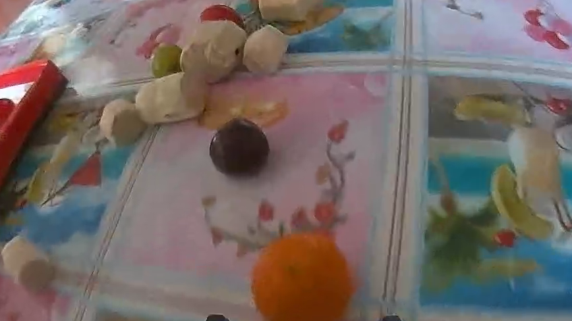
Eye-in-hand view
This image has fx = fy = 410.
[INFO] the dark purple fruit at 237,145 grip opening: 1.1 inches
